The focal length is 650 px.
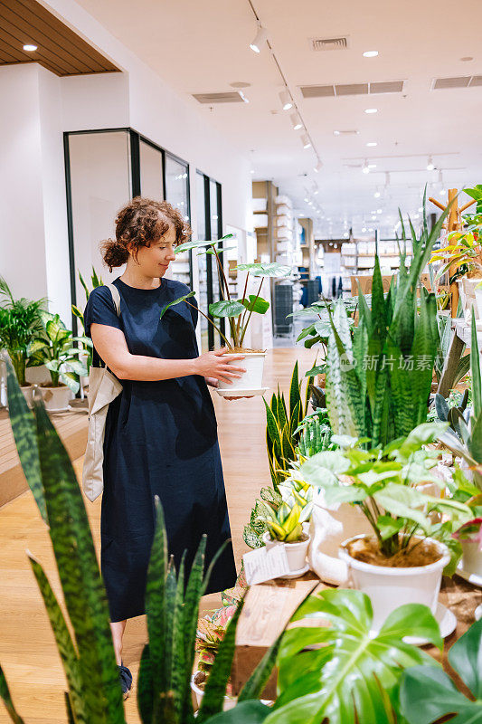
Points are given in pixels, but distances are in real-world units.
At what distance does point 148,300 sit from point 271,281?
525 inches

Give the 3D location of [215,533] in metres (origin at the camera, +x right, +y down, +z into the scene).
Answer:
(-0.08, 0.55, 2.10)

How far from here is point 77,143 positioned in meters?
6.11

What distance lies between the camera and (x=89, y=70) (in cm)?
595

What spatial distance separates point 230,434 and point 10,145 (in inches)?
125

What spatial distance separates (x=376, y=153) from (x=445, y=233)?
7105mm

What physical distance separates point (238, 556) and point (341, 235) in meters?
28.3

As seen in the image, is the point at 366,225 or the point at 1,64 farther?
the point at 366,225

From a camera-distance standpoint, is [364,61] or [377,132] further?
[377,132]

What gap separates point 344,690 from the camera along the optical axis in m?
0.64

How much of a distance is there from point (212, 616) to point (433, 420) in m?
0.79

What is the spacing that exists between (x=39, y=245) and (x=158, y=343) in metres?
4.22

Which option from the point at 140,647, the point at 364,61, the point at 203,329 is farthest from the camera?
the point at 203,329

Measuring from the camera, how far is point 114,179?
621 cm

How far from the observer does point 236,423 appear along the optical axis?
249 inches

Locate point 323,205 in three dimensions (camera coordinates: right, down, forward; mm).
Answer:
(2467, -4676, 19609)

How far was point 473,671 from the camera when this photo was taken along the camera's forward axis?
0.67 m

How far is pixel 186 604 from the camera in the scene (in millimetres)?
677

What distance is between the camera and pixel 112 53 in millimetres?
5727

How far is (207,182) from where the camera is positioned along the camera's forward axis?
9297mm

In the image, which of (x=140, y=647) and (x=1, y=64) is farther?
(x=1, y=64)

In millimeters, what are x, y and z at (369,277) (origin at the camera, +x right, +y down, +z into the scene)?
(865, -569, 4406)

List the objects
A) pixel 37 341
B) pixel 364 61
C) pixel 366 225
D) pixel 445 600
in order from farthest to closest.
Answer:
pixel 366 225, pixel 364 61, pixel 37 341, pixel 445 600
